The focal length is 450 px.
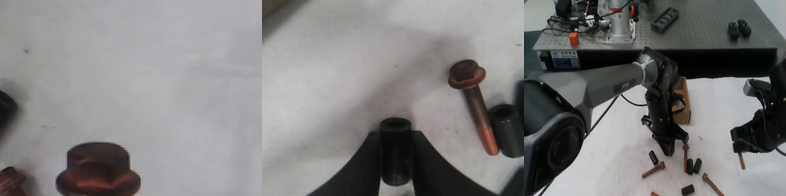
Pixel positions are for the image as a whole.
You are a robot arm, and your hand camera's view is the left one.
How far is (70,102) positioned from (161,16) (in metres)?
0.065

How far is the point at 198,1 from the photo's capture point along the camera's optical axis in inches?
8.80

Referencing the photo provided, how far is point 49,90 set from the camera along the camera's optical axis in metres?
0.243

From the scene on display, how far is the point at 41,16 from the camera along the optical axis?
0.245m

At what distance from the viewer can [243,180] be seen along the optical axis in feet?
0.708

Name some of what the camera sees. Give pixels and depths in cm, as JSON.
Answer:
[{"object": "bolt", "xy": [97, 174], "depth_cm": 9.3}]

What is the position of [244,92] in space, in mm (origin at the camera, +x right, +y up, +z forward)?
(53, 2, 217)

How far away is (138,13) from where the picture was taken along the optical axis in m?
0.231

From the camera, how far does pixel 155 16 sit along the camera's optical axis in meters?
0.229

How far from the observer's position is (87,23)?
0.782 feet

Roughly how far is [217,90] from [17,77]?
0.108 meters

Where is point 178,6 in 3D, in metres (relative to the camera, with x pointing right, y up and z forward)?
(0.023, 0.045, 0.226)

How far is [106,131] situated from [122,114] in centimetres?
1.2

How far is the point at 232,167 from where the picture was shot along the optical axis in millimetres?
217
